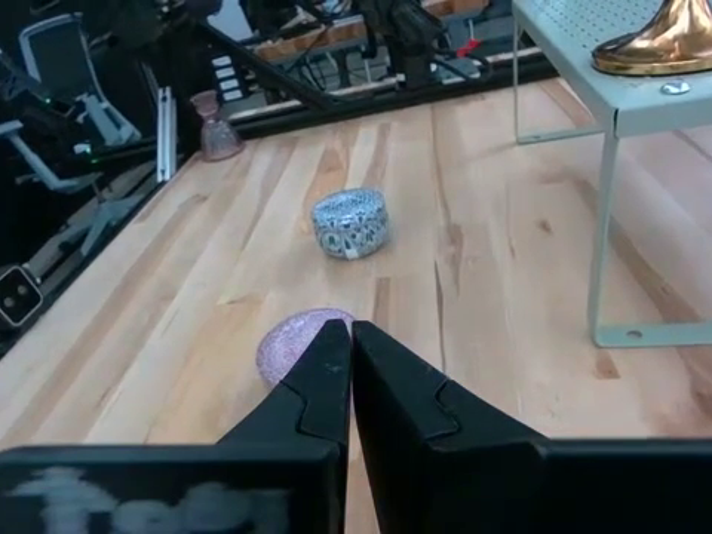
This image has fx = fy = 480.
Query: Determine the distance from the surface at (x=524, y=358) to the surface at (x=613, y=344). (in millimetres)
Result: 46
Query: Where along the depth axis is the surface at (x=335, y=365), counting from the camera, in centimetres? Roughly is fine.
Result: 8
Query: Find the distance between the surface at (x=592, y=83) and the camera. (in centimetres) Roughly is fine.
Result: 22
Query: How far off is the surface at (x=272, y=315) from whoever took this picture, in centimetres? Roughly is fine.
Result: 36
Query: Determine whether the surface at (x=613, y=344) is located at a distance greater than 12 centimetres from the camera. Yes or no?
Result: Yes
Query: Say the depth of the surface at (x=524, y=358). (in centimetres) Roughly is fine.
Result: 28
